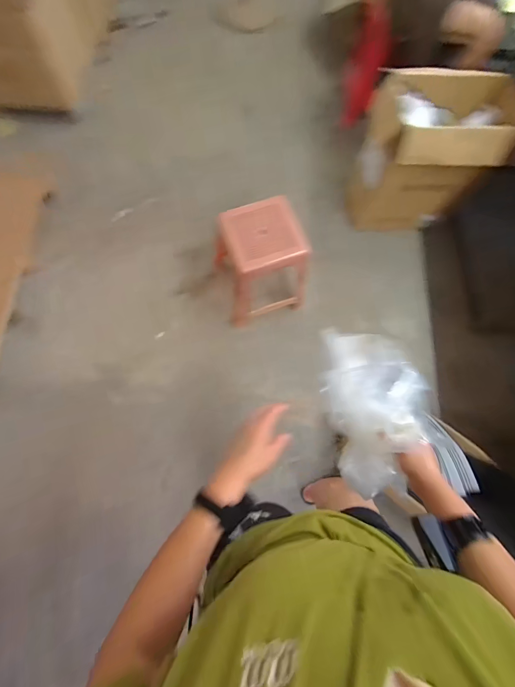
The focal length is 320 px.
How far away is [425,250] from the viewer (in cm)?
162.1

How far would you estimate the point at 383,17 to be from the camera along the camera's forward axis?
1547 mm

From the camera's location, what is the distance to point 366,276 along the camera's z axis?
1.530 m

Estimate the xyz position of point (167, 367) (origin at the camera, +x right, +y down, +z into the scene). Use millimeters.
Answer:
(-446, 121, 1563)

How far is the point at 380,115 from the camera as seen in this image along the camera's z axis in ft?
4.303

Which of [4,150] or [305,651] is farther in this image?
[4,150]

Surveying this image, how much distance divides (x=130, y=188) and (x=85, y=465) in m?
1.372

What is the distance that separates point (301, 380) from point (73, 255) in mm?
1283

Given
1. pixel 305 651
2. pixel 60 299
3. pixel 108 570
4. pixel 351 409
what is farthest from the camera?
pixel 60 299

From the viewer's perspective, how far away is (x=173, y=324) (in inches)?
61.61

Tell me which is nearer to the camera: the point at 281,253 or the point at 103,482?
the point at 281,253

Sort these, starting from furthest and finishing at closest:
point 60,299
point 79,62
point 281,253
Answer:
point 79,62 > point 60,299 > point 281,253

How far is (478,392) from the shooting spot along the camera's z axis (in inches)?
52.14

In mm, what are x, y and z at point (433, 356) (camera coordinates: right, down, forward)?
(847, 64, 1518)

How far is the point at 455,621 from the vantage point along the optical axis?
0.232 m

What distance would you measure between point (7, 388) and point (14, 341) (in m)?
0.206

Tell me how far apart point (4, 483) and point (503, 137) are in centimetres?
227.6

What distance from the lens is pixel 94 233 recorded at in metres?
1.557

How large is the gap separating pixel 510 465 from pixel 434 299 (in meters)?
0.866

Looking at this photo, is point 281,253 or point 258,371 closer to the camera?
point 281,253

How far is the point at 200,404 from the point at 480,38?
199.7 centimetres

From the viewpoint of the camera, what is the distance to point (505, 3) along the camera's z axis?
1183 mm

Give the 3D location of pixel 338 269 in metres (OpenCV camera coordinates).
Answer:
(0.401, -0.366, 1.564)
